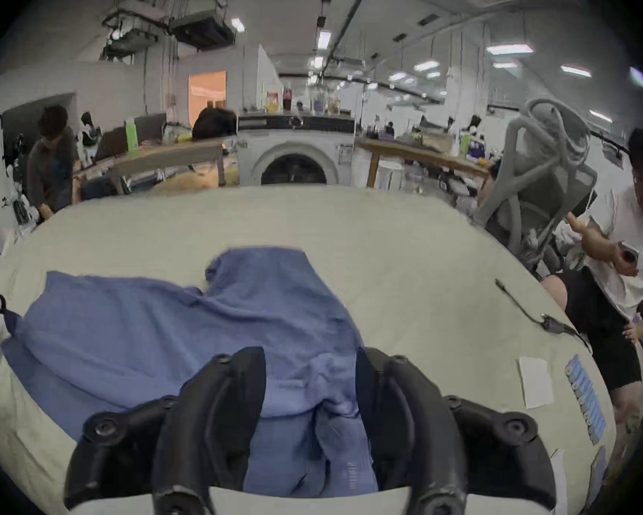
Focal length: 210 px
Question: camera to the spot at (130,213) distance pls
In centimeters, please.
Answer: 50

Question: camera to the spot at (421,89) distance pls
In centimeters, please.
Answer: 520

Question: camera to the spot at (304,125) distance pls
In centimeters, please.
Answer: 88

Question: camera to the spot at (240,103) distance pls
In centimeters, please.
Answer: 429

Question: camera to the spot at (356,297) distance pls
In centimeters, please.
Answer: 30

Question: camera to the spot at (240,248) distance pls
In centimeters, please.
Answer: 30

